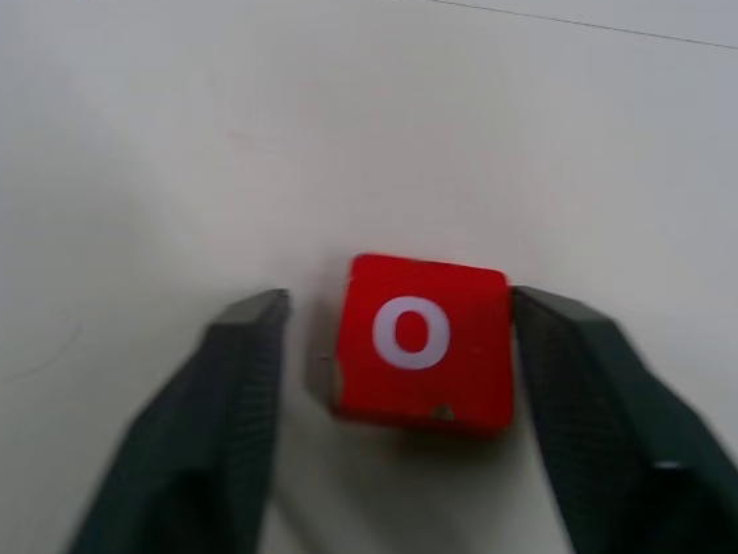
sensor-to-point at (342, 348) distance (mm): 93
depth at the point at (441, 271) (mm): 103
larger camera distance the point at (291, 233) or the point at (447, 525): point at (291, 233)
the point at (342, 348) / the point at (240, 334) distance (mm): 23
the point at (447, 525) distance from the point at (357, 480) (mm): 18
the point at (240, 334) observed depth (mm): 76
